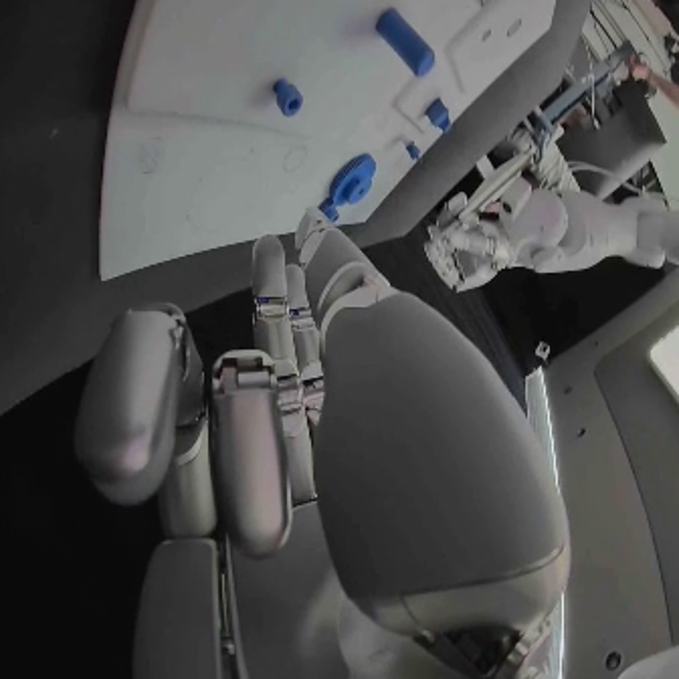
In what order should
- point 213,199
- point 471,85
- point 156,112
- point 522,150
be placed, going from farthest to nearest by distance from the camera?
point 522,150
point 471,85
point 213,199
point 156,112

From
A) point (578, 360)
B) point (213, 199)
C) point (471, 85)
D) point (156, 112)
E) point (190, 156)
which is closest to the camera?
point (156, 112)

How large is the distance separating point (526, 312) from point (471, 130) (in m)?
2.520

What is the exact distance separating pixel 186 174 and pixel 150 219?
0.120 ft

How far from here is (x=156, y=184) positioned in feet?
0.456

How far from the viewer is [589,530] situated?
3.541 ft

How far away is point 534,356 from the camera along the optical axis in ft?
8.093

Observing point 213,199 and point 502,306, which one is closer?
point 213,199

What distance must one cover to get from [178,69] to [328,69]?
3.84 inches

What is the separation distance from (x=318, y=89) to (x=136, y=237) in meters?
0.150

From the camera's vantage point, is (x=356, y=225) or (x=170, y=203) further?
(x=356, y=225)

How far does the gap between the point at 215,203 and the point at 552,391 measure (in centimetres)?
297.6

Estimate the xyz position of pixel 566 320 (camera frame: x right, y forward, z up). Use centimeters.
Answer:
(233.1, 218.4, 15.3)

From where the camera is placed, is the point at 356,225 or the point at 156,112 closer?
the point at 156,112

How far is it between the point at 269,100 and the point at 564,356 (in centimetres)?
324.6

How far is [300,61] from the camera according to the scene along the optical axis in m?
0.127

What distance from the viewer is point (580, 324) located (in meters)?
2.130

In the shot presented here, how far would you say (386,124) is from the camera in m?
0.242

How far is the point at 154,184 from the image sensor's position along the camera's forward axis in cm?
13.8

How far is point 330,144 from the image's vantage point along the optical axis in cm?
21.8

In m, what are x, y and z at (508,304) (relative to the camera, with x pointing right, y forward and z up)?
(1.664, 2.356, 0.280)

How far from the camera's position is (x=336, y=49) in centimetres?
13.3

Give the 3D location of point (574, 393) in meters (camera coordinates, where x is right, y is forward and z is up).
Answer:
(2.143, 1.888, -0.408)
